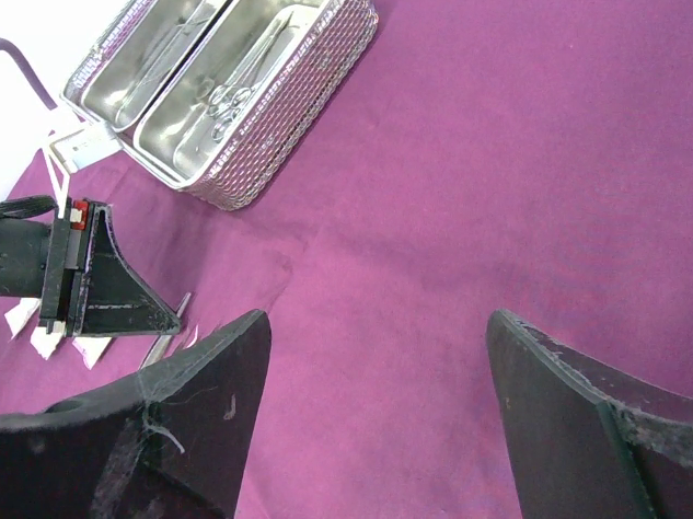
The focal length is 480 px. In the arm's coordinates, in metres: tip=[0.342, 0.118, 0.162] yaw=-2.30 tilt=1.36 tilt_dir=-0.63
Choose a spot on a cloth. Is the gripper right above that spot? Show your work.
Cloth: pixel (561, 165)
Where the gripper would land: (497, 401)
Gap right in the image ≈ 0.060 m
Gap up in the image ≈ 0.146 m
Image right, in the arm's axes = (cos(yaw), sin(yaw)) = (cos(-2.30), sin(-2.30)) = (-0.666, -0.746)
Image up, in the arm's axes = (-sin(yaw), cos(yaw)) = (0.746, -0.666)
Move = gap right × image right + gap up × image up = 0.060 × (-0.666, -0.746) + 0.146 × (0.746, -0.666) = (0.069, -0.142) m
Goal = tip + move = (0.342, 0.118) + (0.069, -0.142) = (0.411, -0.024) m
Length of the move = √(0.069² + (-0.142)²) = 0.158 m
Lined up (within 0.02 m)? 0.158 ≥ 0.02, so no
